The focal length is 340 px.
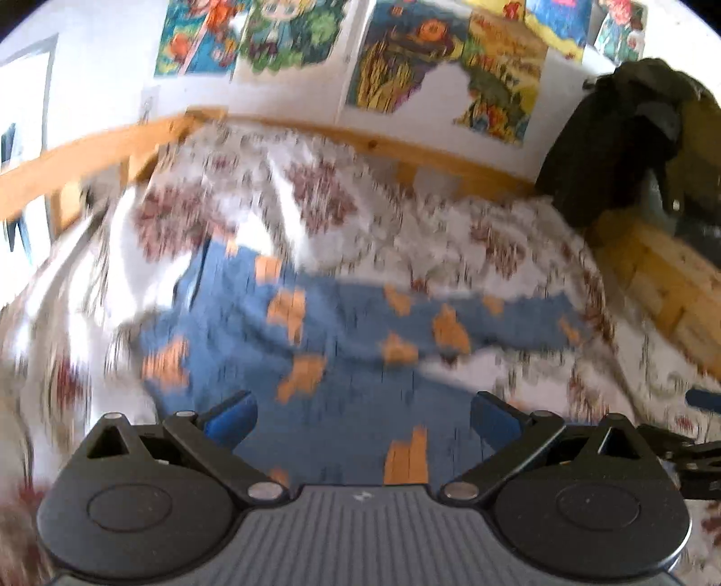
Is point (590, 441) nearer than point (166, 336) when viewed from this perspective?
Yes

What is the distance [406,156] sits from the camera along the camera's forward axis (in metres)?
0.80

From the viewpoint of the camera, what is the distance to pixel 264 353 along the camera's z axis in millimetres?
332

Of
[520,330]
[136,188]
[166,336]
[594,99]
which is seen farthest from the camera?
[594,99]

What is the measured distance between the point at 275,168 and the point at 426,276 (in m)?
0.33

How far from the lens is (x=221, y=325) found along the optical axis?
31.6cm

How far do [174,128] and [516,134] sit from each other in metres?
0.92

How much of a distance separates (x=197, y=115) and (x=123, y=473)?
85.3 centimetres

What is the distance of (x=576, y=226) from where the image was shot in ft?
2.18

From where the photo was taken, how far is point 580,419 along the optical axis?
0.37 m

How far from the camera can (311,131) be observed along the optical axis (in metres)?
0.74

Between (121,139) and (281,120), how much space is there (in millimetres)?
455

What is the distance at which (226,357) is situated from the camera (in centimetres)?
29.9

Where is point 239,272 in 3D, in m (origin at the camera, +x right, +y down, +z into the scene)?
(-0.145, -0.047, 0.370)

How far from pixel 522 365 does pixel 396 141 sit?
2.061 feet

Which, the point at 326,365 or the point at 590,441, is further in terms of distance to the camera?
the point at 326,365

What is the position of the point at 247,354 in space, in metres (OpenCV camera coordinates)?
(-0.116, 0.042, 0.319)

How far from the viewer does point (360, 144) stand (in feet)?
2.52

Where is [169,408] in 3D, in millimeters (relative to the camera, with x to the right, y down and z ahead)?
(-153, 75, 223)

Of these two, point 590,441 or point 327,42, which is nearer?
point 590,441

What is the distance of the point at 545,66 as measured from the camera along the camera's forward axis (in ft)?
2.27

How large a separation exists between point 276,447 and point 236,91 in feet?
2.85

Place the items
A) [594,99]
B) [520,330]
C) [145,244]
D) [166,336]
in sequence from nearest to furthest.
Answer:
1. [166,336]
2. [145,244]
3. [520,330]
4. [594,99]
